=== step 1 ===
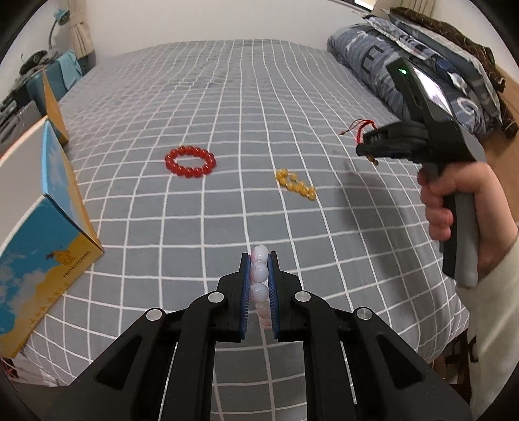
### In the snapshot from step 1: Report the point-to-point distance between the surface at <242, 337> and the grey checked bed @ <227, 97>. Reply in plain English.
The straight-line distance between the surface at <242, 337> and the grey checked bed @ <227, 97> is 50.9 centimeters.

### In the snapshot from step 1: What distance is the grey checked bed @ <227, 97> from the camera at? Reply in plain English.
From the lens, the grey checked bed @ <227, 97> is about 43.9 centimeters away.

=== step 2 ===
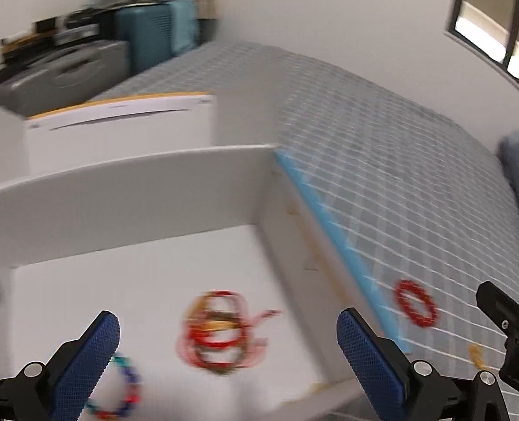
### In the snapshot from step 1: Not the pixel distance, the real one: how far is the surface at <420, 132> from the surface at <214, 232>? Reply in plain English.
The distance of the surface at <420, 132> from the surface at <214, 232> is about 23.0 centimeters.

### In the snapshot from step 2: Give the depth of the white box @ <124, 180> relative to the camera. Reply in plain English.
From where the picture was taken, the white box @ <124, 180> is about 22.9 centimeters away.

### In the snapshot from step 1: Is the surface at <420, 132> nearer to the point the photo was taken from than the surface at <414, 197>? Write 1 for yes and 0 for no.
1

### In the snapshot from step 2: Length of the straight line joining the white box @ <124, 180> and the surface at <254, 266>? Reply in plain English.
Straight-line distance, the white box @ <124, 180> to the surface at <254, 266>: 17.2 centimeters.

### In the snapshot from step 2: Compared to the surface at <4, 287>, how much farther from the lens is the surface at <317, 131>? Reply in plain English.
With the surface at <4, 287> set to zero depth, the surface at <317, 131> sits at 45.5 centimeters.

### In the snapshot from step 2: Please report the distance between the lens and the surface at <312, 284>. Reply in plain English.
The surface at <312, 284> is at a depth of 24.6 centimeters.

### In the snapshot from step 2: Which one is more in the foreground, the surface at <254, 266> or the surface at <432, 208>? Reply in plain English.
When the surface at <254, 266> and the surface at <432, 208> are compared by distance to the camera, the closer is the surface at <254, 266>.

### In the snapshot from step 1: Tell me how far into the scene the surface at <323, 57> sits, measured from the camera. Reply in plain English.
The z-distance from the camera to the surface at <323, 57> is 76.0 centimeters.

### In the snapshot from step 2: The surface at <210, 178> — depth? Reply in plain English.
The distance from the camera to the surface at <210, 178> is 27.3 centimeters.

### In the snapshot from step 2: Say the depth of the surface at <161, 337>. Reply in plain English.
The surface at <161, 337> lies at roughly 22.7 centimeters from the camera.

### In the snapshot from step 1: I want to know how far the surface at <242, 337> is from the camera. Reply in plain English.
The distance from the camera to the surface at <242, 337> is 6.3 centimeters.

